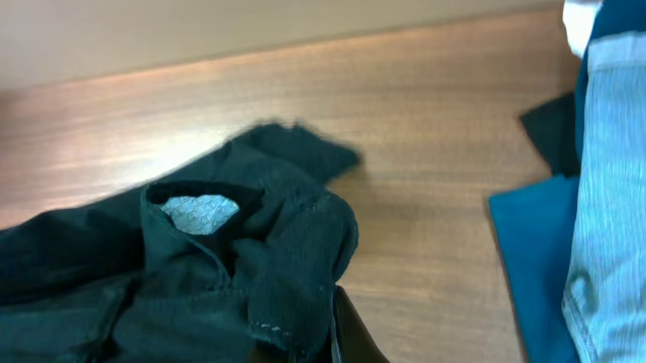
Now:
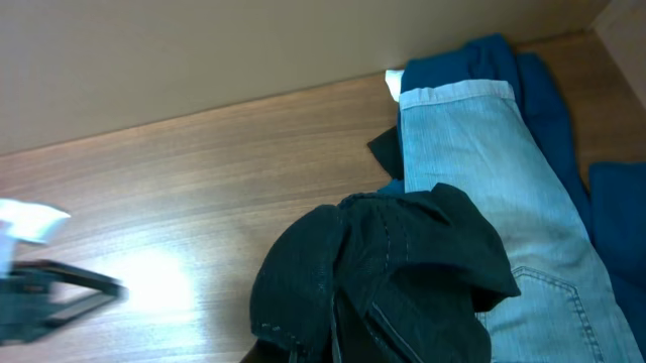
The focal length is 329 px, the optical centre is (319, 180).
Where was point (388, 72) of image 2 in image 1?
[568, 5]
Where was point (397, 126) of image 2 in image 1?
[575, 94]
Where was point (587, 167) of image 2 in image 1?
out of view
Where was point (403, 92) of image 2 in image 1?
[596, 41]
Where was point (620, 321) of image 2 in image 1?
out of view
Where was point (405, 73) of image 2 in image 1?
[603, 8]
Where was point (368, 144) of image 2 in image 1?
[521, 117]
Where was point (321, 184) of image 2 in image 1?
[442, 164]
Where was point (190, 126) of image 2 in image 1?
[273, 64]
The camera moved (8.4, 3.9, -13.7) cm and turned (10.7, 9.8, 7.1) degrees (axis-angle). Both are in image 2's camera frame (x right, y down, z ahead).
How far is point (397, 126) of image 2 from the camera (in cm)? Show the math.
In image 1: (575, 94)
Lens distortion: small
Without the rotation = (575, 94) rotated by (-10.7, -9.8, -7.1) degrees = (481, 139)
Shift in x = 481 - 397 = 84 px
Pixels from centre = 481 - 319 = 162 px
Depth = (focal length · move right - pixels from centre · move ahead) / shift = (329 · 8.4 - 162 · (-13.7)) / 84 = (2763.6 - (-2219.4)) / 84 = 4983 / 84 = 59.3 cm
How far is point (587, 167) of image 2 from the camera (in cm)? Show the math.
In image 1: out of view, so can't triangulate
Estimated depth ≈ 50.8 cm
